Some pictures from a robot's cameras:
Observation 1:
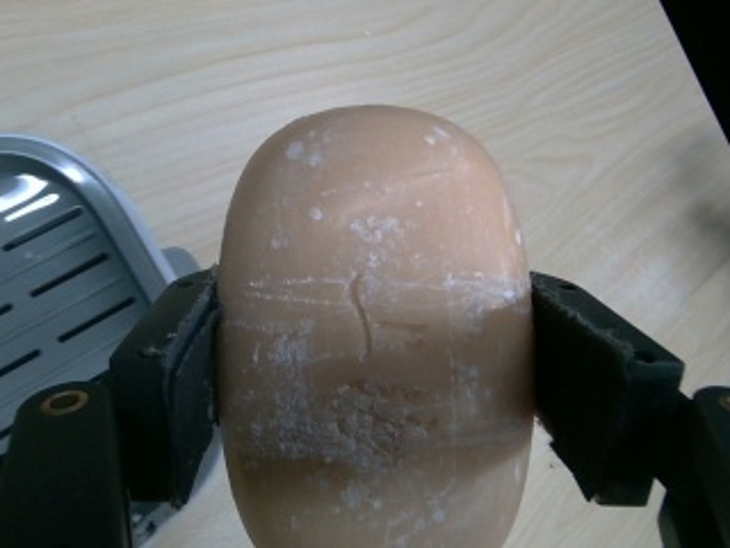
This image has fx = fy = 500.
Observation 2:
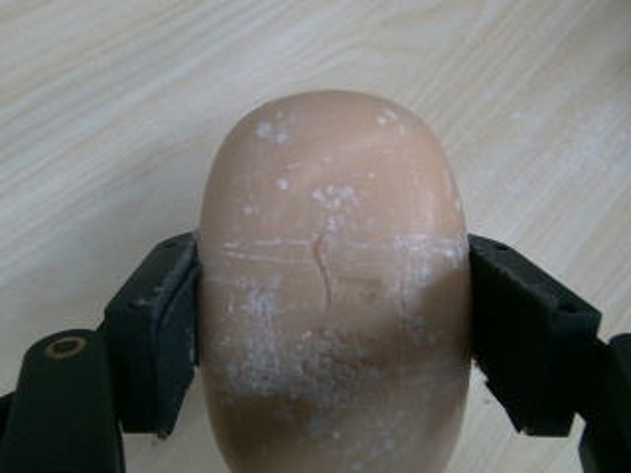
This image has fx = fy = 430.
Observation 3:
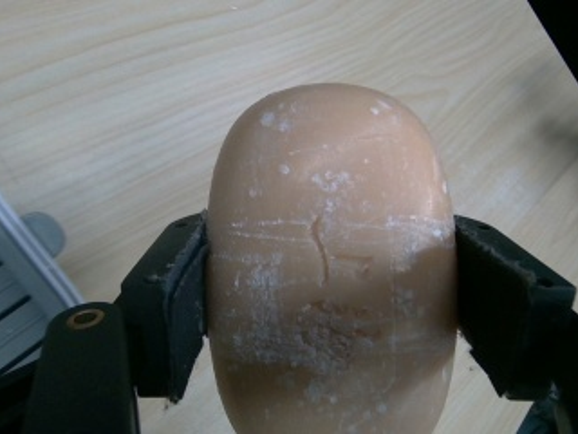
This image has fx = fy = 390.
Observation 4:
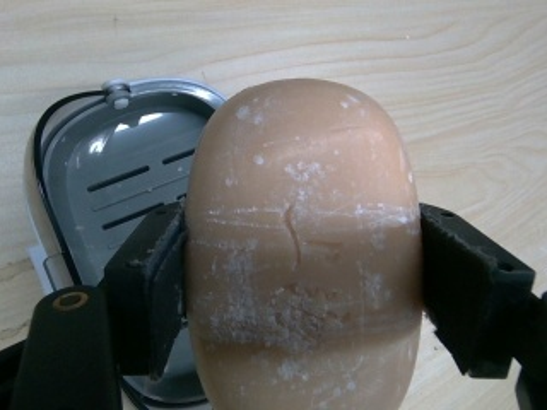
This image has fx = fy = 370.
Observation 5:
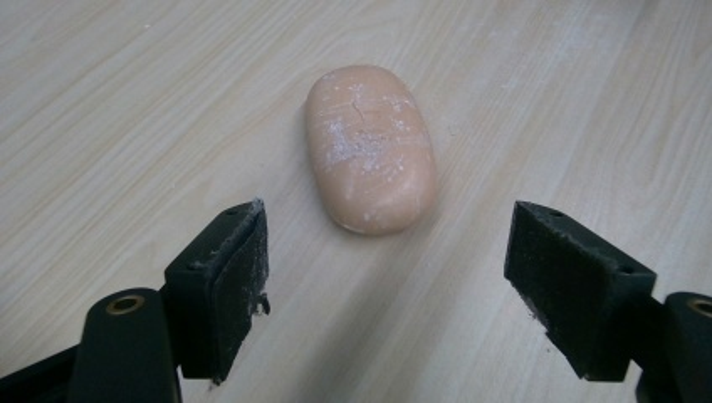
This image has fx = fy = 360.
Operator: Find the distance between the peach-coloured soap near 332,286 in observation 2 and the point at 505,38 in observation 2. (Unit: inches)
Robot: 8.7 inches
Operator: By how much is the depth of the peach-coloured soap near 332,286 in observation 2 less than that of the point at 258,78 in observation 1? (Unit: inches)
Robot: 6.4 inches
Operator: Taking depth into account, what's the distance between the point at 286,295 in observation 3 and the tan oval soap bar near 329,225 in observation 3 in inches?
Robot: 0.7 inches
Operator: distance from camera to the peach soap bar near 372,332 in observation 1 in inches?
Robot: 3.1 inches
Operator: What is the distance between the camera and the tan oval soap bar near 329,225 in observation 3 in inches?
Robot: 3.1 inches
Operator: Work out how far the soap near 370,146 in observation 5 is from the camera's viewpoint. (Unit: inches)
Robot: 6.4 inches
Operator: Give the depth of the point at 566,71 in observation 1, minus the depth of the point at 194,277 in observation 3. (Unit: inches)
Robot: 12.0 inches
